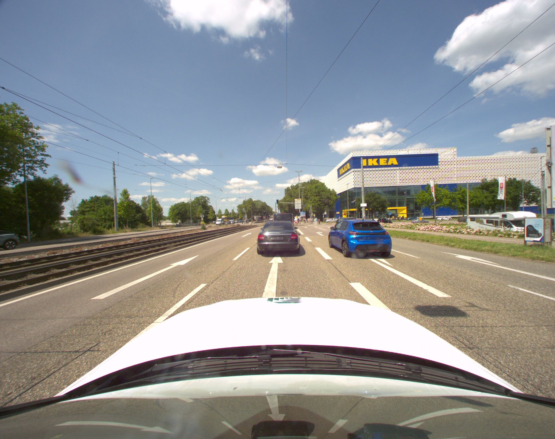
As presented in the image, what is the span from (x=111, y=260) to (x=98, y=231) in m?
30.7

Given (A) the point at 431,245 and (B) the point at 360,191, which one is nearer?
(A) the point at 431,245

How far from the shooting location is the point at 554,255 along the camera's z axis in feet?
21.9

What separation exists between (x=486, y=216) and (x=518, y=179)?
84.5m

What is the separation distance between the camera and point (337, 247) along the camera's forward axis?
964 cm

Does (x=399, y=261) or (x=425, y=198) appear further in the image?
(x=425, y=198)

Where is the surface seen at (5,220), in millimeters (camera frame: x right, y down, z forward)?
(-26648, 197, 20015)

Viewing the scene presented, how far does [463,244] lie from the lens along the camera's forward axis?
10.0 m

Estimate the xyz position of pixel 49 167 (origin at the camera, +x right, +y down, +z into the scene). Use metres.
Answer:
(-24.30, -5.28, 21.75)

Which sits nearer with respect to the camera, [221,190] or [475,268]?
[475,268]

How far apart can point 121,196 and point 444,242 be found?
161ft

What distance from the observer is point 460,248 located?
9.65 meters

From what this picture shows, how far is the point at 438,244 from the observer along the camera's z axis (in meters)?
11.2

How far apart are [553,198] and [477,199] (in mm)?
87982

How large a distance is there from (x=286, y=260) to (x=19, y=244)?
20.9 metres

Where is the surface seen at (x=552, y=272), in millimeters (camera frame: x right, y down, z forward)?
(7030, 1391, 5383)

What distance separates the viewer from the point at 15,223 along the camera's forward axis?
69.0 feet

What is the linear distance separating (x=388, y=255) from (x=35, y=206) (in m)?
34.7

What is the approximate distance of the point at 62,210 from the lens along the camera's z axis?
2586cm

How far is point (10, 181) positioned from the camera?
737 inches

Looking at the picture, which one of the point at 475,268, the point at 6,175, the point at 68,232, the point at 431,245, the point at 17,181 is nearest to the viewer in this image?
the point at 475,268

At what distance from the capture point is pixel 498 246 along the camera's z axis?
860 cm

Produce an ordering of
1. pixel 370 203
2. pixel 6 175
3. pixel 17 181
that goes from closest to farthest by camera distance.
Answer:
pixel 6 175
pixel 17 181
pixel 370 203
